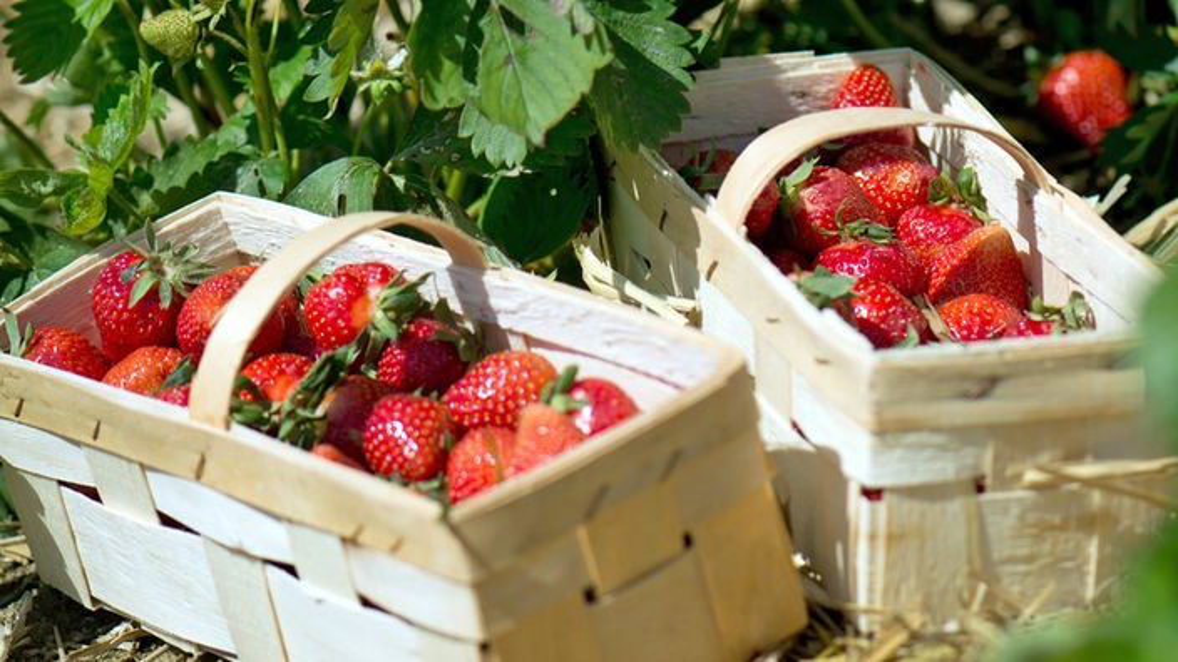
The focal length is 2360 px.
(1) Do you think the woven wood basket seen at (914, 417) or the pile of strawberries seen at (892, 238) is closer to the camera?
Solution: Closer: the woven wood basket
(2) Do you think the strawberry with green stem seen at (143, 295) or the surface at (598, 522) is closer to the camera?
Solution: Closer: the surface at (598, 522)
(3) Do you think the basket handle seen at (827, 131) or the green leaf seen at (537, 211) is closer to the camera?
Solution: Closer: the basket handle
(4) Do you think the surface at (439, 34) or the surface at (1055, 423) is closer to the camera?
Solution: Closer: the surface at (1055, 423)
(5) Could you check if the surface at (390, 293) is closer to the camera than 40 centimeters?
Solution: nope
